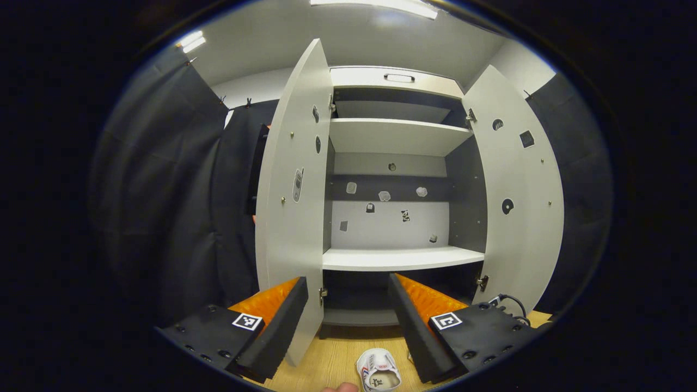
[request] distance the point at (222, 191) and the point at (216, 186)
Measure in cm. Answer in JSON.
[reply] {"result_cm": 5.6}
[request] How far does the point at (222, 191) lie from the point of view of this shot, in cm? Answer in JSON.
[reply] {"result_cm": 89.9}
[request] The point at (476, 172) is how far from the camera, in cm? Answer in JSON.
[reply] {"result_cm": 46.1}
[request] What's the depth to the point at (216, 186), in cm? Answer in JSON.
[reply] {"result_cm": 86.1}
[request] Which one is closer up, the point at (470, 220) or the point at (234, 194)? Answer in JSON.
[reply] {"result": "point at (470, 220)"}
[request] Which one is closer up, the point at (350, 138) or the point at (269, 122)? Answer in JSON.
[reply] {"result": "point at (350, 138)"}
